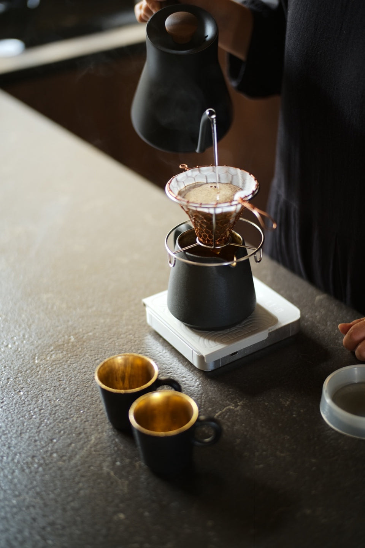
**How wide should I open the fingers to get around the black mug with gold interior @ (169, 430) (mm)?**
roughly 76 mm

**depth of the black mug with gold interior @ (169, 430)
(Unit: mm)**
roughly 887 mm

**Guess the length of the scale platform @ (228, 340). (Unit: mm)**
roughly 165 mm

